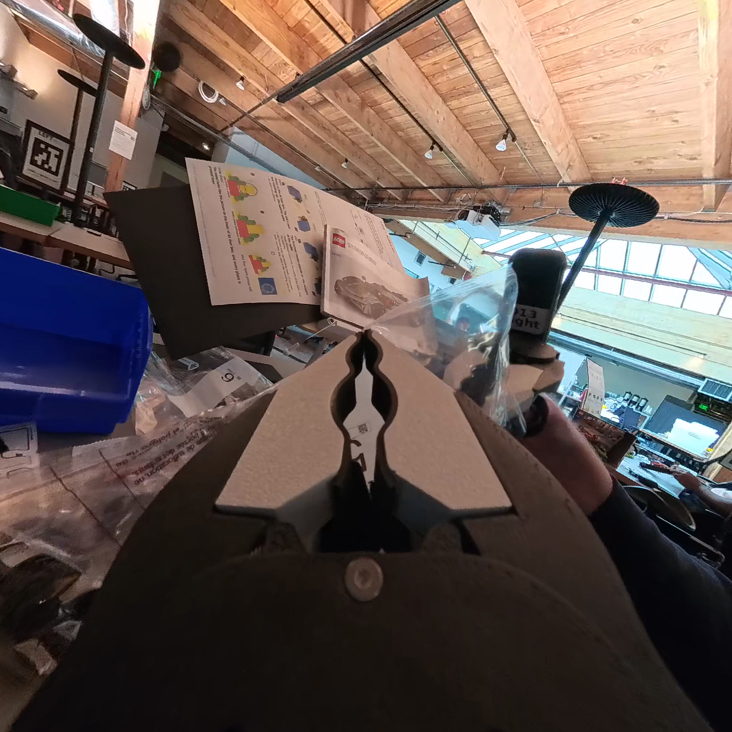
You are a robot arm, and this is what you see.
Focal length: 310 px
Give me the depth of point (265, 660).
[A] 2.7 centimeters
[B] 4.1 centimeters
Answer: [B]
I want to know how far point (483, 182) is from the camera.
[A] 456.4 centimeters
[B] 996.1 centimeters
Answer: [A]
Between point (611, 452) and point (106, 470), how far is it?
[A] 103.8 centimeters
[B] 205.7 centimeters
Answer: [B]
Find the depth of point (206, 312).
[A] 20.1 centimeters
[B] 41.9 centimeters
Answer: [B]
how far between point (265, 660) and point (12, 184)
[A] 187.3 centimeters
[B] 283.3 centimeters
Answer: [B]
